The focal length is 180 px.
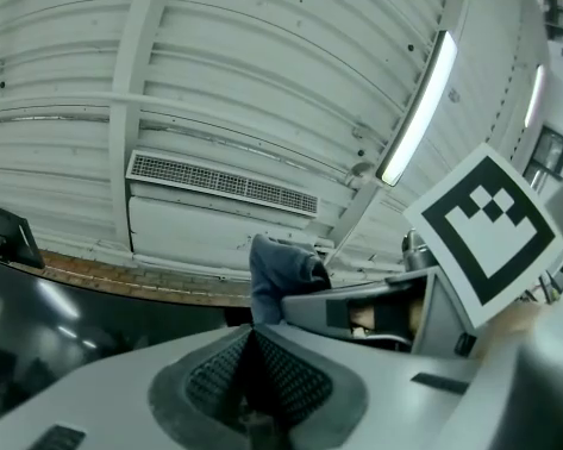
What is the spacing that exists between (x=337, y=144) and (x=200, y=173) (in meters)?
1.02

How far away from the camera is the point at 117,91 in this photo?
0.55 meters

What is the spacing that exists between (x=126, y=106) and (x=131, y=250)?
1.01m

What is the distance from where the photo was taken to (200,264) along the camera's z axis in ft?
4.01

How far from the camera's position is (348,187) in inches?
64.69

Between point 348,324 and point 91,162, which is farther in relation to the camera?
point 91,162

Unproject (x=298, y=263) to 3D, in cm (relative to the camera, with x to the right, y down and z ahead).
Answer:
(1.3, 2.9, 13.7)

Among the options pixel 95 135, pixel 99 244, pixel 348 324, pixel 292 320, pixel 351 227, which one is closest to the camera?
pixel 348 324

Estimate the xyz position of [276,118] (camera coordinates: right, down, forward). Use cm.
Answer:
(-1.3, -70.6, 111.5)

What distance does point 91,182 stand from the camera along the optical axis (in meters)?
0.88

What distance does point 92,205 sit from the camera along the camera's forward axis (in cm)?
96.1

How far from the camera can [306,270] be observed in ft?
0.45

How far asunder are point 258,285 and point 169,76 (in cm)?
126.3

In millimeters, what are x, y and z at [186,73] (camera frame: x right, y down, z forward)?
(-507, -903, 787)

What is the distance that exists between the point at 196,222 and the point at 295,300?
1.03 metres

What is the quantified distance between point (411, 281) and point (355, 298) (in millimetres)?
34

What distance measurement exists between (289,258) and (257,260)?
0.124ft

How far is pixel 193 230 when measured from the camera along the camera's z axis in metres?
1.04

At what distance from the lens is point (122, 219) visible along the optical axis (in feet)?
3.10

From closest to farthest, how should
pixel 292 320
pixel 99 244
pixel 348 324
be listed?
pixel 348 324, pixel 292 320, pixel 99 244

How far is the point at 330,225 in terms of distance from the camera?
1.85 m

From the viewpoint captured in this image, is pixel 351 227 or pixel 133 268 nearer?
pixel 133 268

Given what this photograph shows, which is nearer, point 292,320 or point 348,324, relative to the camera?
point 348,324
